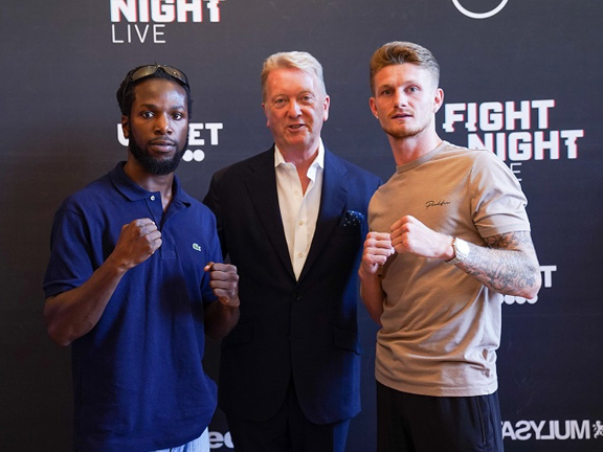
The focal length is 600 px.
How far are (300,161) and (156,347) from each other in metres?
0.88

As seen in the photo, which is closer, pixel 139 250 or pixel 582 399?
pixel 139 250

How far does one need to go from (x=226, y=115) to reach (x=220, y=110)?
35mm

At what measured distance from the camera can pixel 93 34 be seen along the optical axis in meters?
2.56

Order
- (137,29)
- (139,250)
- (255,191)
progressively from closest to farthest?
1. (139,250)
2. (255,191)
3. (137,29)

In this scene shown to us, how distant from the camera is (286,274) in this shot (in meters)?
2.09

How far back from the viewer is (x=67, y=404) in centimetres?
261

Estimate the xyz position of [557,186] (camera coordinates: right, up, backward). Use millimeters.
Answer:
(1108, 170, -2631)

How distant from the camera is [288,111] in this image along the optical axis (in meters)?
2.13

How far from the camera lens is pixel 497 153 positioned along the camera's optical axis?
263 cm

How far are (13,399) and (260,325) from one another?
1.27 metres

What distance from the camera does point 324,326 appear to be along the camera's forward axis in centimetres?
209

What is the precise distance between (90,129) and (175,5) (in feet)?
2.10

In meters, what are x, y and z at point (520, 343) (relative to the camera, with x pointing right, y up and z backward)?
(0.96, -0.51, -2.65)

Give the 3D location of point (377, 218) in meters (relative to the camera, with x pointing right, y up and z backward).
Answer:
(0.24, 0.03, -1.93)

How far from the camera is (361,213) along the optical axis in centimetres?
217

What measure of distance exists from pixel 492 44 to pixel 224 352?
1.71 meters

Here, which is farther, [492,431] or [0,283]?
[0,283]

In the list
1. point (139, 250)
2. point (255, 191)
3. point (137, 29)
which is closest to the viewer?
point (139, 250)

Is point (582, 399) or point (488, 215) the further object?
point (582, 399)

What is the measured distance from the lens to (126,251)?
5.03 ft

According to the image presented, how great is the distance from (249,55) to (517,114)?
118cm

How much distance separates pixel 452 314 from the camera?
1.74 metres
